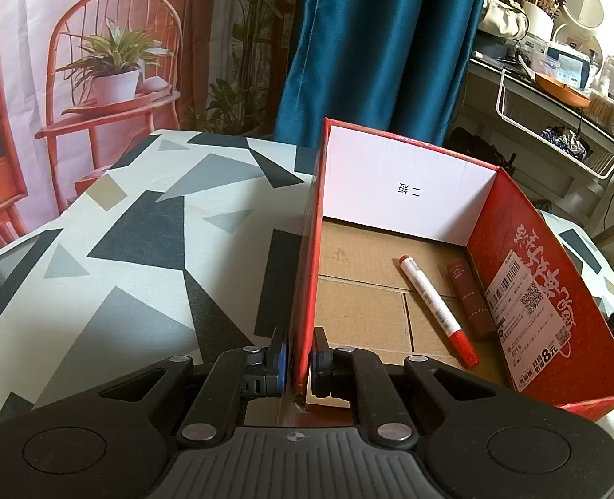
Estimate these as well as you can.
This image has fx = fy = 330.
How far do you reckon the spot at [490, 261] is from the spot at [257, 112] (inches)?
Around 41.4in.

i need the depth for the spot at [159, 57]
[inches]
Around 28.6in.

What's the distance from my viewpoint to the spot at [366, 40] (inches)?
Around 18.2in.

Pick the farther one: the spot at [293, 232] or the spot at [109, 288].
The spot at [293, 232].

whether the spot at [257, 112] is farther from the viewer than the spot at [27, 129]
Yes.

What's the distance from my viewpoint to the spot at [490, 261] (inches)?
Around 13.0in.

